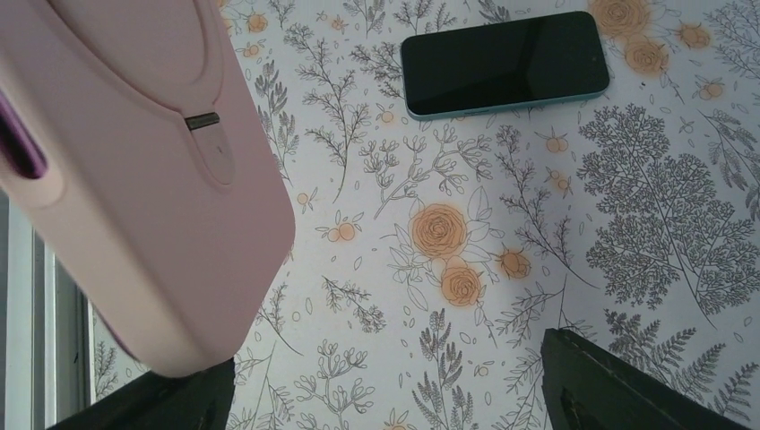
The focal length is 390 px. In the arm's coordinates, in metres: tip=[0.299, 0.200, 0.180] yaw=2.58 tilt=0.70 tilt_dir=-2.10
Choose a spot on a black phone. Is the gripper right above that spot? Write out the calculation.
Black phone: pixel (523, 63)
Spot straight below the gripper: (401, 332)
Offset right in the picture ≈ 0.094 m
Offset up in the picture ≈ 0.193 m
Picture right, in the arm's axes = (cos(yaw), sin(yaw)) = (cos(2.58), sin(2.58)) = (-0.846, 0.533)
Picture up, in the arm's axes = (-sin(yaw), cos(yaw)) = (-0.533, -0.846)
Move = offset right × picture right + offset up × picture up = 0.094 × (-0.846, 0.533) + 0.193 × (-0.533, -0.846) = (-0.182, -0.113) m
New position = tip + move = (0.299, 0.200) + (-0.182, -0.113) = (0.117, 0.087) m
Distance to move = √((-0.182)² + (-0.113)²) = 0.214 m
Lined up (within 0.02 m)? 0.214 ≥ 0.02, so no
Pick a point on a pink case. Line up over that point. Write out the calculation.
Pink case: pixel (141, 179)
Spot straight below the gripper: (401, 332)
Offset right in the picture ≈ -0.041 m
Offset up in the picture ≈ 0.032 m
Picture right, in the arm's axes = (cos(yaw), sin(yaw)) = (cos(2.58), sin(2.58)) = (-0.846, 0.533)
Picture up, in the arm's axes = (-sin(yaw), cos(yaw)) = (-0.533, -0.846)
Move = offset right × picture right + offset up × picture up = -0.041 × (-0.846, 0.533) + 0.032 × (-0.533, -0.846) = (0.018, -0.049) m
New position = tip + move = (0.299, 0.200) + (0.018, -0.049) = (0.317, 0.151) m
Distance to move = √(0.018² + (-0.049)²) = 0.052 m
Lined up to begin with (within 0.02 m)? 0.052 ≥ 0.02, so no
